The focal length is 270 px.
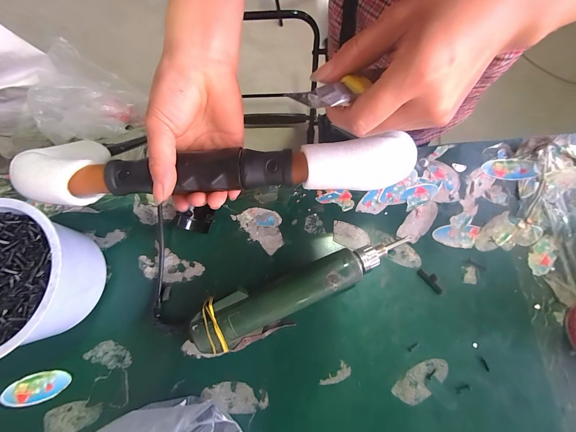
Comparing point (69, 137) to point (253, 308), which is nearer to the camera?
point (253, 308)

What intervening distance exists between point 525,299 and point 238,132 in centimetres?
35.3

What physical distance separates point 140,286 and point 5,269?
115mm

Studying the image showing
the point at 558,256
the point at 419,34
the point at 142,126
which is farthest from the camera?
the point at 142,126

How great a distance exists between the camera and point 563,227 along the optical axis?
1.028 ft

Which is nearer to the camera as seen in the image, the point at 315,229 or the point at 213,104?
the point at 213,104

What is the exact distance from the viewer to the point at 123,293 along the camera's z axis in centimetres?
31.6

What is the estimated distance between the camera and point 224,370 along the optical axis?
292 millimetres

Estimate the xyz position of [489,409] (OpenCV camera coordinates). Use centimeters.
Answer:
(20.2, 19.4, 27.2)

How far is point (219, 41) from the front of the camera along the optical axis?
8.18 inches

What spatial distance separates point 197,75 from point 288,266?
0.212 metres

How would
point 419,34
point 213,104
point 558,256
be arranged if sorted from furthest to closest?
1. point 558,256
2. point 213,104
3. point 419,34

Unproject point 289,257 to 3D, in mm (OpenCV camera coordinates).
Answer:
(2, 49, 322)

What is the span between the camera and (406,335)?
29.4 centimetres

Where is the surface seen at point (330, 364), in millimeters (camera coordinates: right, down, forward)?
(46, 158, 290)

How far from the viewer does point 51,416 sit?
0.281m

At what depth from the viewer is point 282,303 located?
27.3cm

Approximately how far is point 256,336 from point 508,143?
0.385m

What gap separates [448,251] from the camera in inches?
12.53

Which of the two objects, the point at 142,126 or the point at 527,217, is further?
the point at 142,126

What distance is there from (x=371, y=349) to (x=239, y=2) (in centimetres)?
35.1

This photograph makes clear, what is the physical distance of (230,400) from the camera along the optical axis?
0.929 ft

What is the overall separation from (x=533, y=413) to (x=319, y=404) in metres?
0.211
